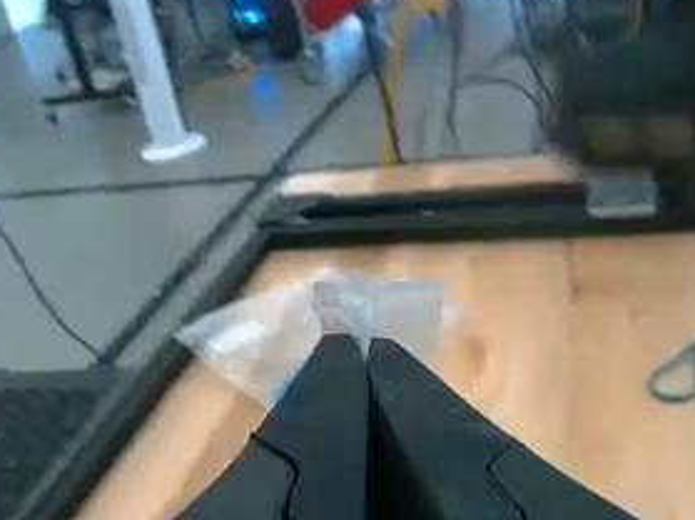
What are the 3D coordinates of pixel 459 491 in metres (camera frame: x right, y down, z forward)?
(0.009, 0.019, 0.067)

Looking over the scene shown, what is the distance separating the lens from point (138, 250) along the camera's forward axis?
106.55 inches

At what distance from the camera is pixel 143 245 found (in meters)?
2.74

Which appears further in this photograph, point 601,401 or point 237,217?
point 237,217

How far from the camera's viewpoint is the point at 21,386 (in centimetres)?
91.0

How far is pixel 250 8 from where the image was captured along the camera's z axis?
4680mm

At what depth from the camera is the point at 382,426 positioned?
0.08 m

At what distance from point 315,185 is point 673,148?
2.104ft

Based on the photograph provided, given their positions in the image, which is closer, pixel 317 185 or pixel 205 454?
pixel 205 454

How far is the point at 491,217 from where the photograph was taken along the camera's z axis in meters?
0.70

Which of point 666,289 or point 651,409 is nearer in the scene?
point 651,409

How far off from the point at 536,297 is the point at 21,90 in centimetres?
506.2

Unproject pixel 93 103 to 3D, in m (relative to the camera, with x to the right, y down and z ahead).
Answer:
(-1.529, -0.942, 4.721)

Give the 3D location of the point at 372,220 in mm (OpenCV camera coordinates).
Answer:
(21, -37, 738)

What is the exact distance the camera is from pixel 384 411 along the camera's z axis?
8.3cm

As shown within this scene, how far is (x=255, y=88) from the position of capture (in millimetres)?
4340

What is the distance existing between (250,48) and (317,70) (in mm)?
614

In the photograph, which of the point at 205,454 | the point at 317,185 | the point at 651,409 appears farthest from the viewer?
the point at 317,185

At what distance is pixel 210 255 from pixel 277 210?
181.3 centimetres

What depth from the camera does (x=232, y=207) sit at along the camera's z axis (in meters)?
2.87

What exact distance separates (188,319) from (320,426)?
57.4 centimetres

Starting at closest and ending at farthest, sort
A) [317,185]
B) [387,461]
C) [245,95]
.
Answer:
[387,461] < [317,185] < [245,95]

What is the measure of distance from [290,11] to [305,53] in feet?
1.54
